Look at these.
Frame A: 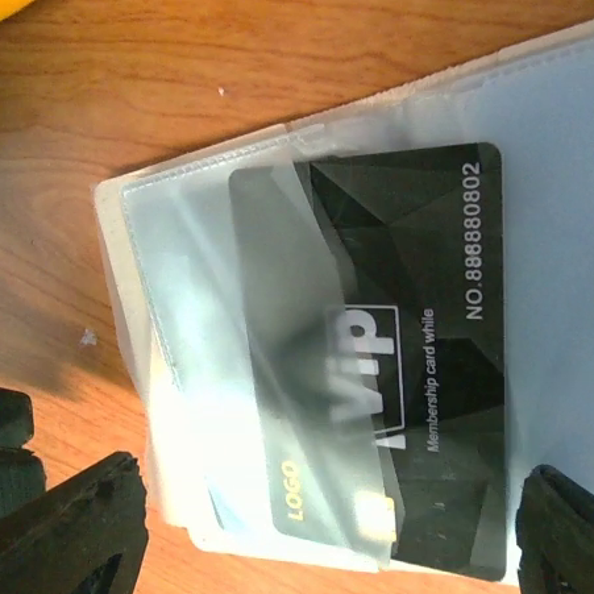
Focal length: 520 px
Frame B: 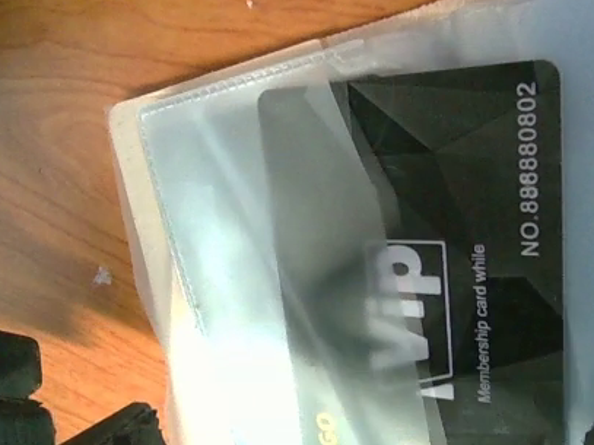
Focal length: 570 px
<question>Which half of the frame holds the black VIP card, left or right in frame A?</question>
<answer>Right.</answer>
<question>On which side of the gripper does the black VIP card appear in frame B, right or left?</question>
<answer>Right.</answer>
